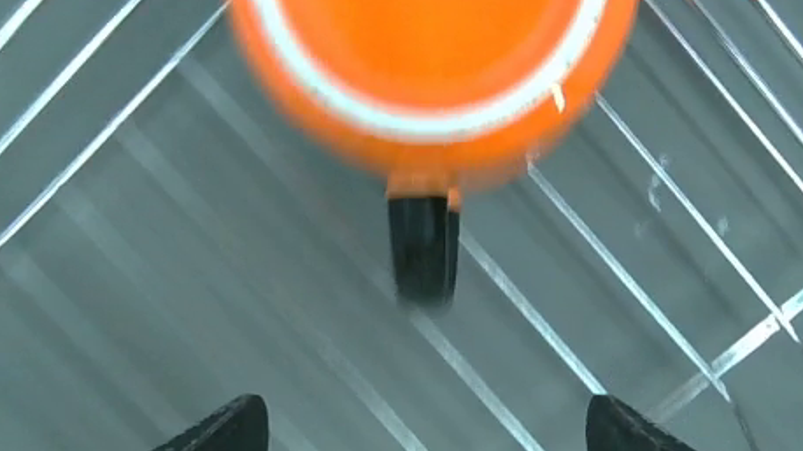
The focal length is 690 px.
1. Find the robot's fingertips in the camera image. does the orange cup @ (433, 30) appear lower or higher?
higher
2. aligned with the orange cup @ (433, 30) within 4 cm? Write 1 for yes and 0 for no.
0
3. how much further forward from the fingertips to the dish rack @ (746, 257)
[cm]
9.4
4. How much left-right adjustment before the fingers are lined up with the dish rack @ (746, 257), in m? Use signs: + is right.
0.113
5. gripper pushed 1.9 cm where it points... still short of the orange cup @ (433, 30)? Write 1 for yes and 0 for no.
1
